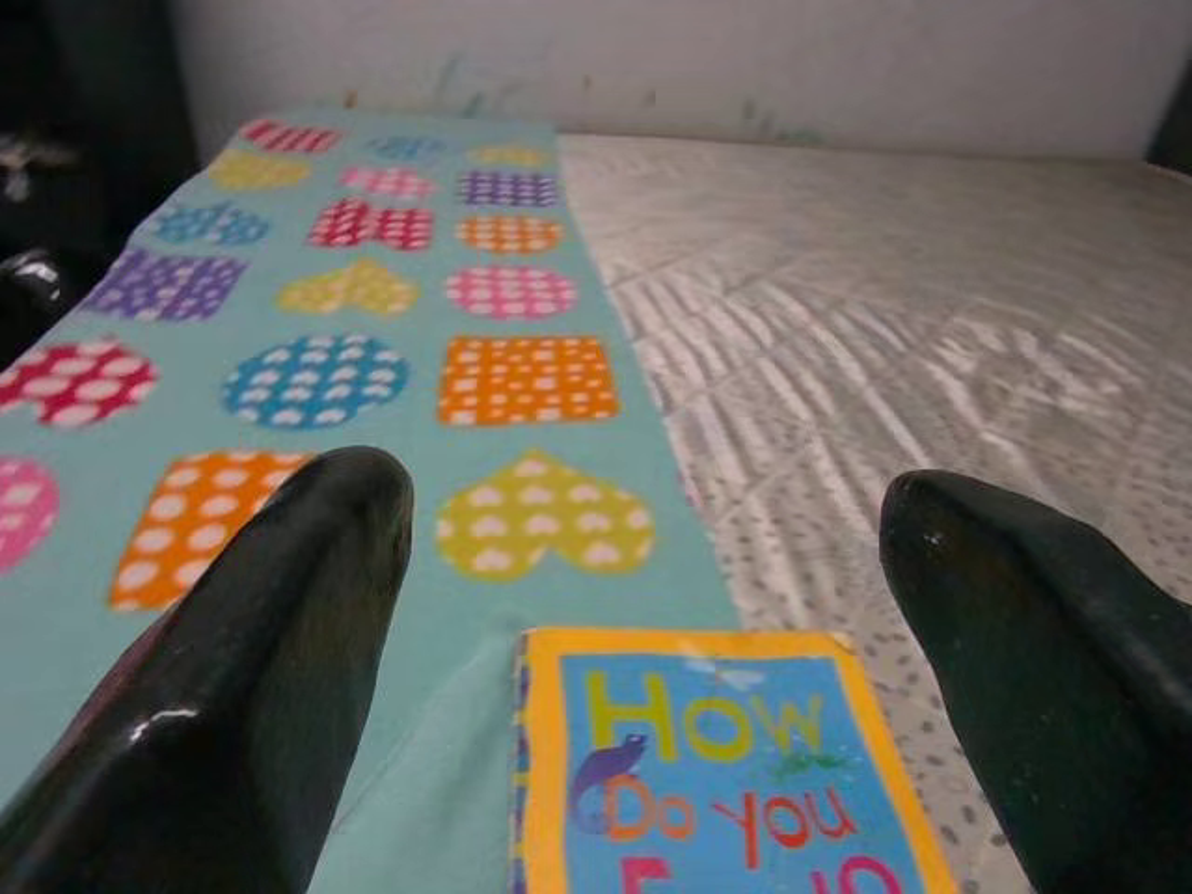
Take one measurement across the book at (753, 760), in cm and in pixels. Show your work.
Actual size ≈ 16.4 cm
Endpoints: (514, 760), (900, 760)
Apparent size = 900 - 514 = 386 px
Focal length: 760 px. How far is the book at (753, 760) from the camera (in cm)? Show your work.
Distance from the camera = focal length · actual size / apparent size = 760 · 16.4 / 386 = 32.3 cm
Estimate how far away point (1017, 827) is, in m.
0.073
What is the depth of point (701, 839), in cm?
28.5
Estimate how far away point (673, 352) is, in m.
0.652
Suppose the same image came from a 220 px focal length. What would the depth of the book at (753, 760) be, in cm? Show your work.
Distance from the camera = focal length · actual size / apparent size = 220 · 16.4 / 386 = 9.3 cm
